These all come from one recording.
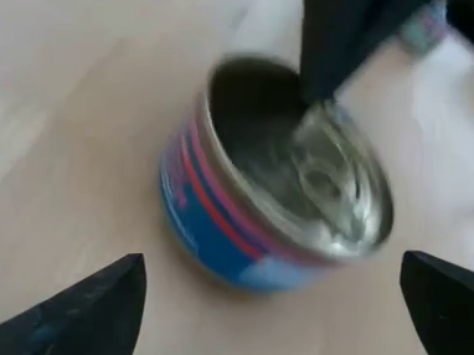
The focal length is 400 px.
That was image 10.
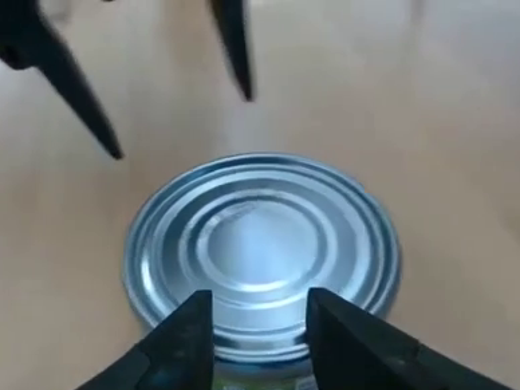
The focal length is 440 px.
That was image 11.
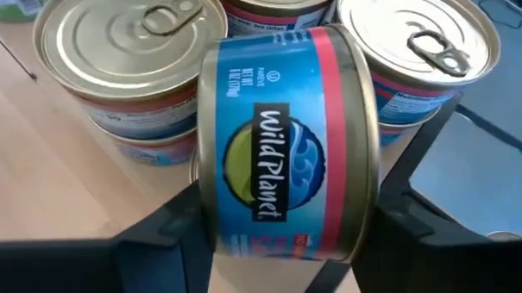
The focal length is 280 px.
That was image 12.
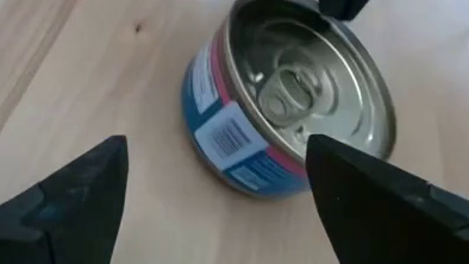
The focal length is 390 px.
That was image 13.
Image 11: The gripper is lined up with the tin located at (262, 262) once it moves 3 millimeters right and 4 millimeters up.
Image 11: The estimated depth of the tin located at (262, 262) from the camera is 131 millimeters.
